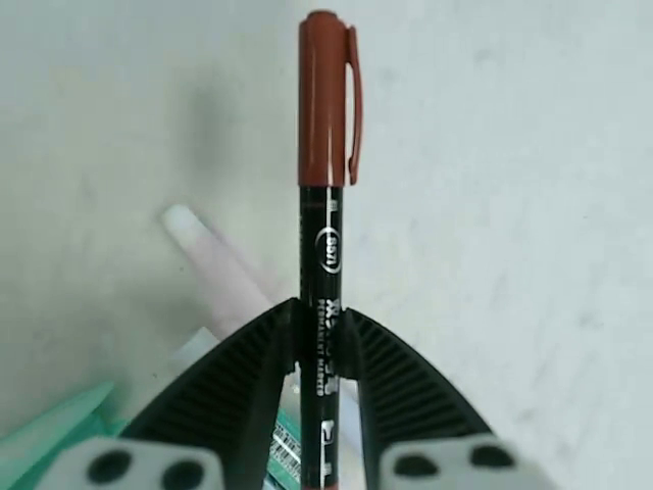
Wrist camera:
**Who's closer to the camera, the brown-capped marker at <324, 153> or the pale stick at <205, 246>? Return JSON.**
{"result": "brown-capped marker"}

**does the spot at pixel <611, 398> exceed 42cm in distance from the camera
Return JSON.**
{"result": false}

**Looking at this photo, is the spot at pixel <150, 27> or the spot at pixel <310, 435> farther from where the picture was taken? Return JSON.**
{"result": "spot at pixel <150, 27>"}

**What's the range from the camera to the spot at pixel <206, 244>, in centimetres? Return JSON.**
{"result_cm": 17.4}

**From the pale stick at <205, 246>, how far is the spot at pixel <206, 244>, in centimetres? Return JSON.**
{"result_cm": 0.1}

